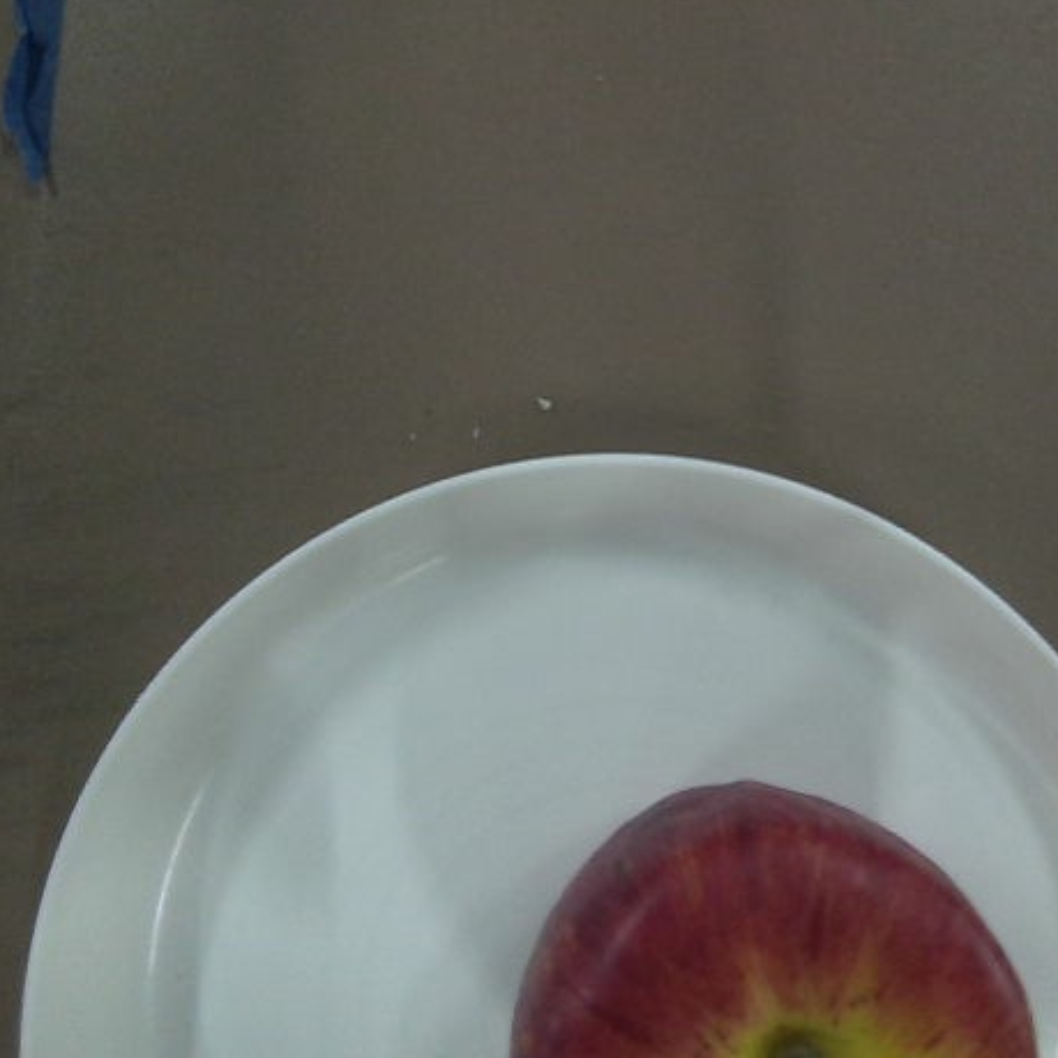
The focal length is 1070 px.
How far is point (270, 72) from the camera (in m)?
0.197
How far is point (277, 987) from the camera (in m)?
0.179
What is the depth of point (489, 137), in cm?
19.5
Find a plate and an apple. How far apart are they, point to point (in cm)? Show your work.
Plate: at (383, 738), depth: about 18.2 cm
Apple: at (773, 946), depth: about 13.0 cm
Gap across the image: about 6.2 cm
Depth gap = 18.2 - 13.0 = 5.2 cm
Total distance = sqrt(gap across the image^2 + depth gap^2) = sqrt(6.2^2 + 5.2^2) = 8.1 cm
